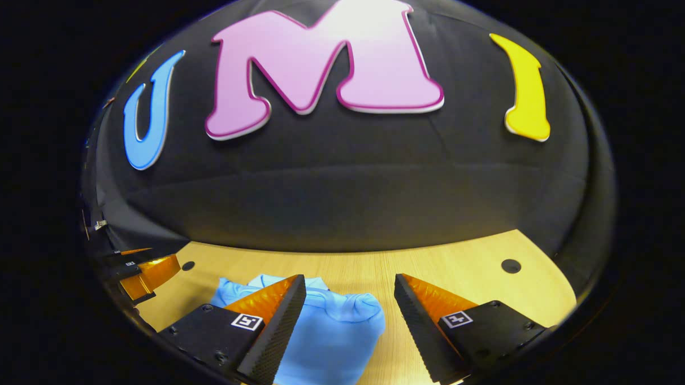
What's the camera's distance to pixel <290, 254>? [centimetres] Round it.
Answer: About 40 centimetres.
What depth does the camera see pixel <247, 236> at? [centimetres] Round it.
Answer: I'd say 38 centimetres.
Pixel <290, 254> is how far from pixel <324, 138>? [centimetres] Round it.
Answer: I get 32 centimetres.
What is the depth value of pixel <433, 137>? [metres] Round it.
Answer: I'd estimate 0.22 metres.
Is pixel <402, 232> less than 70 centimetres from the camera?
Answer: Yes.
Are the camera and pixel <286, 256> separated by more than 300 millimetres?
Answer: Yes.
